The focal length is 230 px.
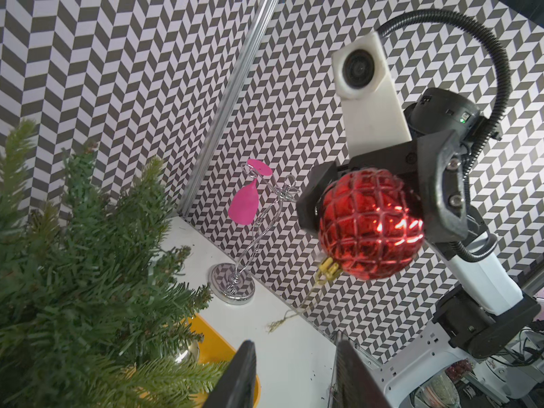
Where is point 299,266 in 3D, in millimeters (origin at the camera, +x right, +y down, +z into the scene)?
(98, 200, 769)

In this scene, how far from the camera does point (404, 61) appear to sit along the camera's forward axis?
2.000 feet

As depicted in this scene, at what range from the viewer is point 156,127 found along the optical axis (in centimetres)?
60.9

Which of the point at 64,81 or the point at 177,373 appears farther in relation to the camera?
the point at 64,81

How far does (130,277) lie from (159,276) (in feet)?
0.071

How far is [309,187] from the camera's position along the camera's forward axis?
16.8 cm

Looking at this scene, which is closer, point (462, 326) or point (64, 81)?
point (462, 326)

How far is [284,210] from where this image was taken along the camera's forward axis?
2.470 feet

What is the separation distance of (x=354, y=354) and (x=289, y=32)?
79.5 centimetres

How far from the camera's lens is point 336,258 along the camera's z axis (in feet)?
0.383

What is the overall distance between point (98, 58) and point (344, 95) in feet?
1.540

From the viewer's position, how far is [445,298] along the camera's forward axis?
0.407 m

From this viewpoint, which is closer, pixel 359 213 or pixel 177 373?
pixel 359 213

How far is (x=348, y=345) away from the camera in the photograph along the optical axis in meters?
0.080

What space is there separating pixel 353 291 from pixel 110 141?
2.553 feet

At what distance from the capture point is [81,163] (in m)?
0.152

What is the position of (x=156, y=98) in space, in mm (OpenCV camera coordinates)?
(-272, -234, 566)
